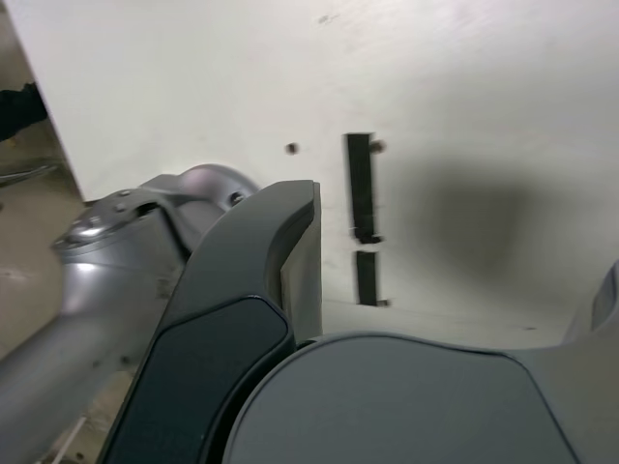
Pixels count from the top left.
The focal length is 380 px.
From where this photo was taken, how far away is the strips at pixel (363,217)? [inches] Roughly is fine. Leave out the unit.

11

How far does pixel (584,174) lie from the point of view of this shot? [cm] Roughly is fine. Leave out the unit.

22

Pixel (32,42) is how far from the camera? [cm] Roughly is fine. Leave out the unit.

31

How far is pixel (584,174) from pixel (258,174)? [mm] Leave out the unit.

216

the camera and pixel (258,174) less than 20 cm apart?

no

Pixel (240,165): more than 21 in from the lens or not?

no

